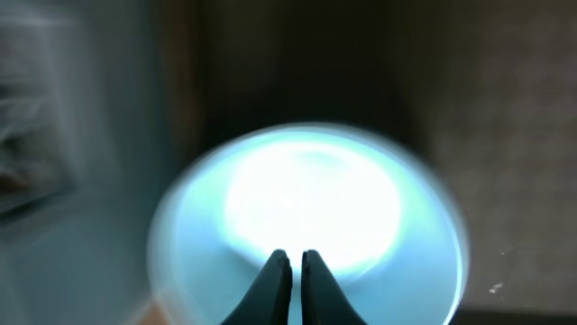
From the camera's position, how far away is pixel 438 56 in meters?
0.13

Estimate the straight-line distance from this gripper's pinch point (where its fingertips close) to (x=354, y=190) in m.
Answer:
0.06

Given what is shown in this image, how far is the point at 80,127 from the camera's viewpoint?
9.7 centimetres

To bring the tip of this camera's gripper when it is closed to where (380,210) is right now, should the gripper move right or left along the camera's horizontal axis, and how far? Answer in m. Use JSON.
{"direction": "right", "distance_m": 0.046}

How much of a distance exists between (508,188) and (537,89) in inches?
1.84

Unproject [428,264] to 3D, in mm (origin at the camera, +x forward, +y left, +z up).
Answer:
(128, -61, -45)

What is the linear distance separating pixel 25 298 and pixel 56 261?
1.1 cm

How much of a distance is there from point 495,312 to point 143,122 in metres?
0.21

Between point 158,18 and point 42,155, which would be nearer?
point 42,155

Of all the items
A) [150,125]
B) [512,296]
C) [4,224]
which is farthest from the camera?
[512,296]

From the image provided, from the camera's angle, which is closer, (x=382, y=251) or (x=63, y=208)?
(x=63, y=208)

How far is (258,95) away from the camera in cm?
14.0

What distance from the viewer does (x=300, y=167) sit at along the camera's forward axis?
0.14 meters

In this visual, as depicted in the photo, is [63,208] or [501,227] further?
[501,227]

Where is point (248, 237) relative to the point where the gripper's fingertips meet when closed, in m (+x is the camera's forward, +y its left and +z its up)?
(0.061, 0.022, -0.006)

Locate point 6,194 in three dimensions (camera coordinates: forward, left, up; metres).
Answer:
(0.078, 0.076, -0.008)

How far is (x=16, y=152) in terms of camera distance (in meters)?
0.08

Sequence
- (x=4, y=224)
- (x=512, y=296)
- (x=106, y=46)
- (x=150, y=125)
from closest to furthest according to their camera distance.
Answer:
(x=4, y=224), (x=106, y=46), (x=150, y=125), (x=512, y=296)

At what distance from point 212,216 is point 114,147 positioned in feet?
0.18

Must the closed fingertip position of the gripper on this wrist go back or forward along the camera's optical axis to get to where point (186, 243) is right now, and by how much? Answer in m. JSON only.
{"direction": "forward", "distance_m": 0.037}

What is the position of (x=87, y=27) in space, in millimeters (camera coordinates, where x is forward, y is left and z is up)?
(99, 69, 46)

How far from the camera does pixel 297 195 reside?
5.82 inches

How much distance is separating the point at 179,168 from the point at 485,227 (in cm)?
15.9

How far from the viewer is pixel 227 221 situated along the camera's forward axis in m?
0.15

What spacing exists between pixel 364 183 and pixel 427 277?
49 millimetres

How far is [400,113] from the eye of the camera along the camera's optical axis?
5.38 inches

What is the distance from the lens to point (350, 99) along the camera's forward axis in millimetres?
137
